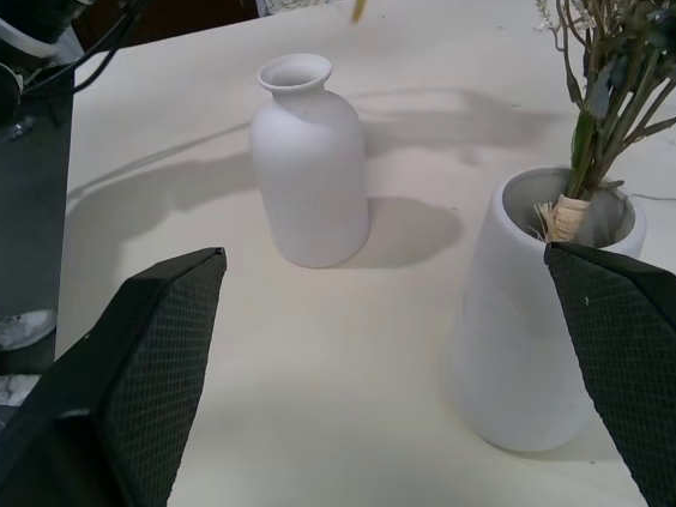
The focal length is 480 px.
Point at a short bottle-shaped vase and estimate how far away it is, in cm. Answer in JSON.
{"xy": [308, 166], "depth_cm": 28.8}
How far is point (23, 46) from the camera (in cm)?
31.1
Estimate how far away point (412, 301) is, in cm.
32.1
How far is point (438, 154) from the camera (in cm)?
43.5
